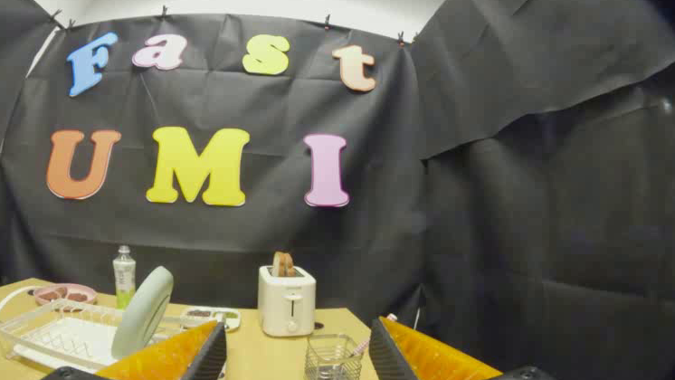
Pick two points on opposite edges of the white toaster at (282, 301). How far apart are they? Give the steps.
Actual size ≈ 13.2 cm
Edges: (258, 301), (315, 301)
Size in the image = 315 - 258 = 57 px
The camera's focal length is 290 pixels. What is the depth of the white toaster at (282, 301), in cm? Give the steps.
Distance = focal length × actual size / size in the image = 290 × 13.2 / 57 = 67.2 cm
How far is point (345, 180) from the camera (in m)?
1.07
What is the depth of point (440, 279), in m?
0.96
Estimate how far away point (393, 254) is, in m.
1.07
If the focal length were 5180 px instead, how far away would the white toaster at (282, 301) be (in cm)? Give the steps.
Distance = focal length × actual size / size in the image = 5180 × 13.2 / 57 = 1199.6 cm
